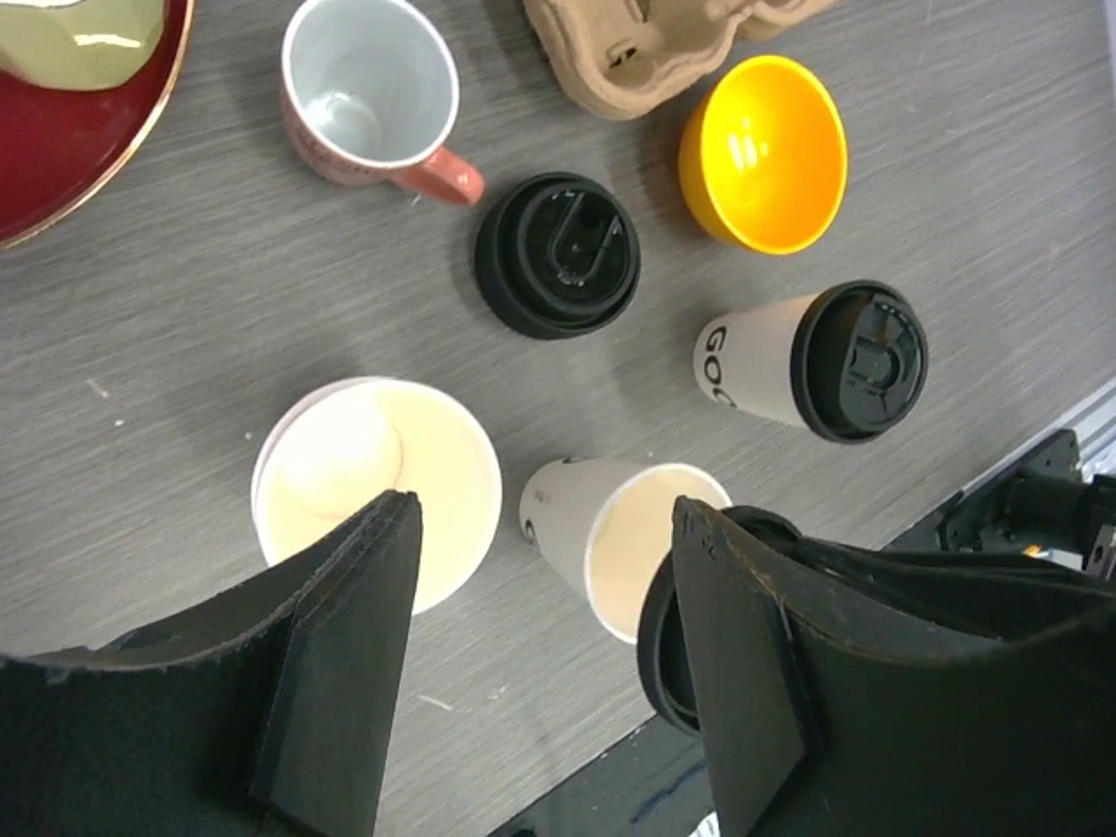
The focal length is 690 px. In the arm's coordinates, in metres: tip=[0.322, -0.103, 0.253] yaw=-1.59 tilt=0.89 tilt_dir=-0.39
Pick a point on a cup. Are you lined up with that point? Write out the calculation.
Cup: pixel (370, 70)
Going straight down, the gripper lands at: (368, 429)
Gap right in the picture: about -0.001 m
Gap up in the picture: about 0.169 m
Picture right, in the arm's axes = (cos(yaw), sin(yaw)) = (cos(-1.59), sin(-1.59)) = (-0.019, -1.000)
Picture up, in the arm's axes = (-sin(yaw), cos(yaw)) = (1.000, -0.019)
Move = gap right * picture right + gap up * picture up = -0.001 * (-0.019, -1.000) + 0.169 * (1.000, -0.019) = (0.169, -0.002) m
Target = tip + move = (0.322, -0.103) + (0.169, -0.002) = (0.491, -0.105) m
Distance to move = sqrt(0.169^2 + (-0.002)^2) = 0.169 m
Lined up (within 0.02 m)? 0.169 >= 0.02, so no
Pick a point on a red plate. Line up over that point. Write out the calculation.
Red plate: pixel (67, 140)
Going straight down, the gripper lands at: (368, 429)
Gap right in the picture: about -0.124 m
Gap up in the picture: about 0.129 m
Picture right, in the arm's axes = (cos(yaw), sin(yaw)) = (cos(-1.59), sin(-1.59)) = (-0.019, -1.000)
Picture up, in the arm's axes = (-sin(yaw), cos(yaw)) = (1.000, -0.019)
Move = gap right * picture right + gap up * picture up = -0.124 * (-0.019, -1.000) + 0.129 * (1.000, -0.019) = (0.131, 0.122) m
Target = tip + move = (0.322, -0.103) + (0.131, 0.122) = (0.453, 0.019) m
Distance to move = sqrt(0.131^2 + 0.122^2) = 0.179 m
Already lined up (within 0.02 m)? 0.179 >= 0.02, so no
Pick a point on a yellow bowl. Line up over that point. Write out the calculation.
Yellow bowl: pixel (764, 152)
Going straight down, the gripper lands at: (368, 429)
Gap right in the picture: about 0.247 m
Gap up in the picture: about 0.170 m
Picture right, in the arm's axes = (cos(yaw), sin(yaw)) = (cos(-1.59), sin(-1.59)) = (-0.019, -1.000)
Picture up, in the arm's axes = (-sin(yaw), cos(yaw)) = (1.000, -0.019)
Move = gap right * picture right + gap up * picture up = 0.247 * (-0.019, -1.000) + 0.170 * (1.000, -0.019) = (0.165, -0.250) m
Target = tip + move = (0.322, -0.103) + (0.165, -0.250) = (0.487, -0.353) m
Distance to move = sqrt(0.165^2 + (-0.250)^2) = 0.300 m
Already lined up (within 0.02 m)? 0.300 >= 0.02, so no
